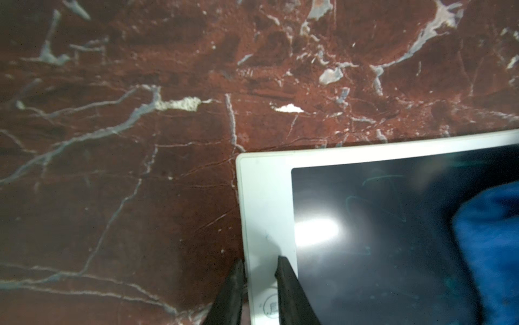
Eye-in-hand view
Which lateral direction should the drawing tablet at <354, 210> be displaced in so that it is horizontally centred in the frame, the camera remaining stationary?
[A] right
[B] left
[B]
Taking the drawing tablet at <354, 210> as reference, does the white-framed tablet at <267, 171> lie to the right or left of it in the picture?
[A] right
[B] left
[B]
Hey, if I nudge the gripper 3 cm forward, are the fingertips going to end up short of the drawing tablet at <354, 210>?
[A] No
[B] Yes
[A]
